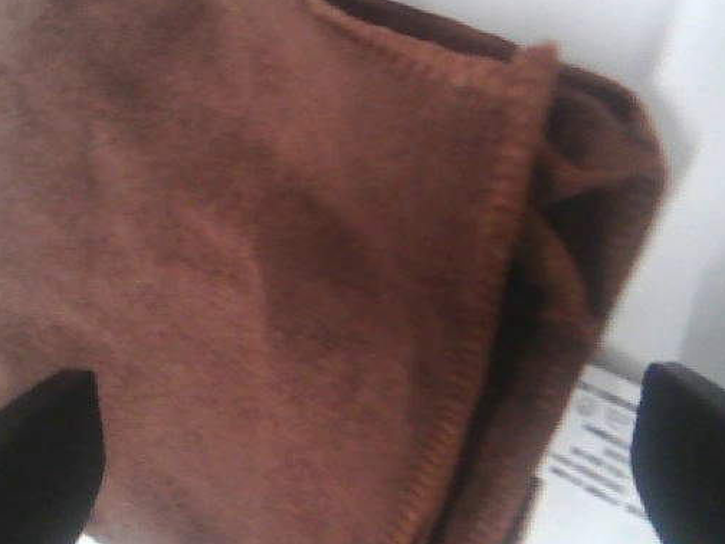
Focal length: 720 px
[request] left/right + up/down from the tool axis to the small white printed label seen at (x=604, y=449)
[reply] Right 4.9 cm and down 2.1 cm
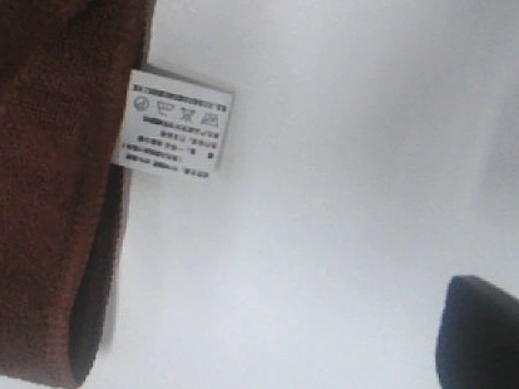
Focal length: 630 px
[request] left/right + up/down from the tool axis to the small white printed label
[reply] Left 0.5 cm and up 2.5 cm
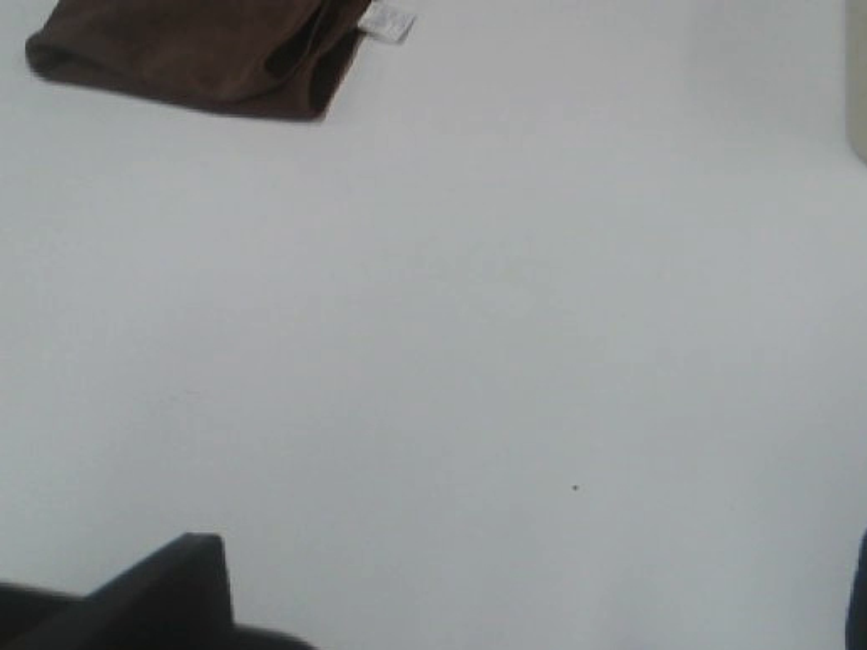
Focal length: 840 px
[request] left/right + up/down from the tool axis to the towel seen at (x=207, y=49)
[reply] Left 17.2 cm and up 7.3 cm
